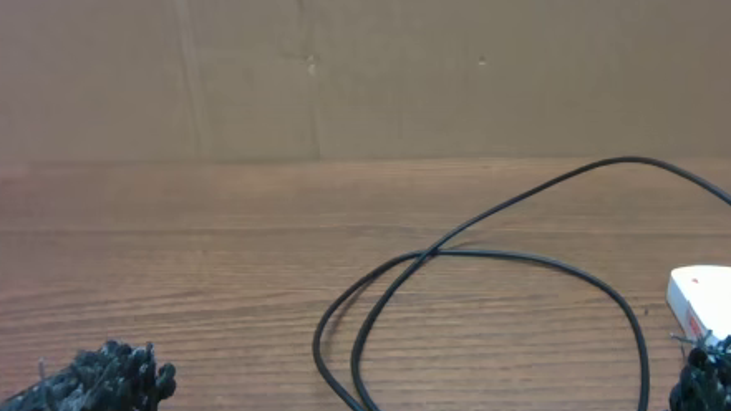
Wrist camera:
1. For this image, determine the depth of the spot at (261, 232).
Estimated at 51.4 centimetres.
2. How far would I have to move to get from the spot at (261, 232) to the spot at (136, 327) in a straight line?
I'd say 13.7 centimetres.
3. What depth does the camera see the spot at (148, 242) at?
I'd estimate 52.1 centimetres.
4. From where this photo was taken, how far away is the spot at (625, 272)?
About 40.1 centimetres from the camera.
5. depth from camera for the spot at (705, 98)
It's about 54.0 centimetres away.
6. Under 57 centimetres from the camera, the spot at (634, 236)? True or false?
True.
